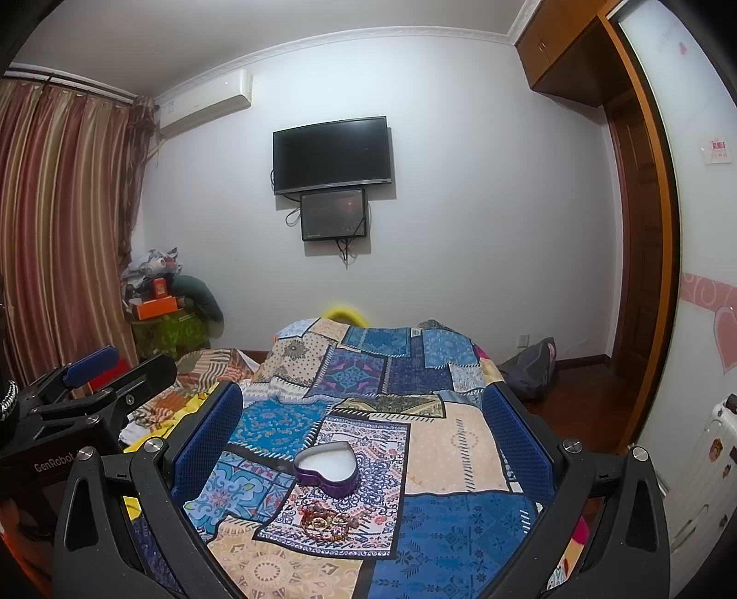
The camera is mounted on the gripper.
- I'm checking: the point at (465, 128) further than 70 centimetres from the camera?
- yep
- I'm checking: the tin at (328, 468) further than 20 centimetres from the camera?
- yep
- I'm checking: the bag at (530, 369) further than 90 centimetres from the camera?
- yep
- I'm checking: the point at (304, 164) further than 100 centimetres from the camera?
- yep
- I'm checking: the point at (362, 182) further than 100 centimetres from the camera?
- yep
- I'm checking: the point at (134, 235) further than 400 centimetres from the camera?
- nope
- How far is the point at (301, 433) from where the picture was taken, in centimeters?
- 51 centimetres
